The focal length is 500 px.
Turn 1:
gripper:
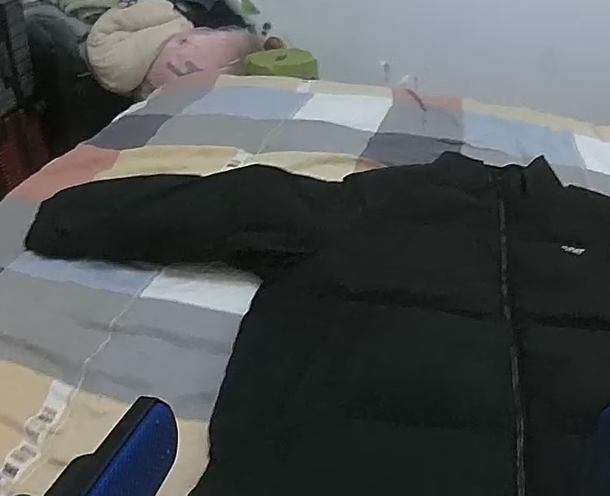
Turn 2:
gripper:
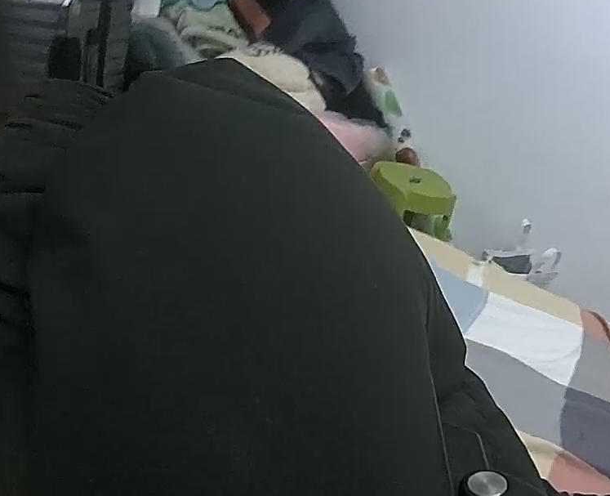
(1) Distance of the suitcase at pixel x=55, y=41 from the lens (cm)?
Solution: about 122.8cm
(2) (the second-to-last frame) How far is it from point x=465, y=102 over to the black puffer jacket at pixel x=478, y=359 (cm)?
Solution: about 83.0cm
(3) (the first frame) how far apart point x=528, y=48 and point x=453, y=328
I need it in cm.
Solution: about 174.4cm
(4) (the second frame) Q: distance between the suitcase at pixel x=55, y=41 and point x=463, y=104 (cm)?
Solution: about 136.5cm
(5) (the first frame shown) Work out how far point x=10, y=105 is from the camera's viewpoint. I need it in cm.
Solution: about 161.2cm
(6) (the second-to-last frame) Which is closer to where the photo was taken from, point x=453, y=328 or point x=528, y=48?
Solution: point x=453, y=328
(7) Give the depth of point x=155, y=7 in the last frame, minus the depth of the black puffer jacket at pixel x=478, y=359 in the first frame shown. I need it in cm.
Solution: 40.0cm
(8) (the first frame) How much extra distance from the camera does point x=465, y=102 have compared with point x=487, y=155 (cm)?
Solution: about 21.2cm
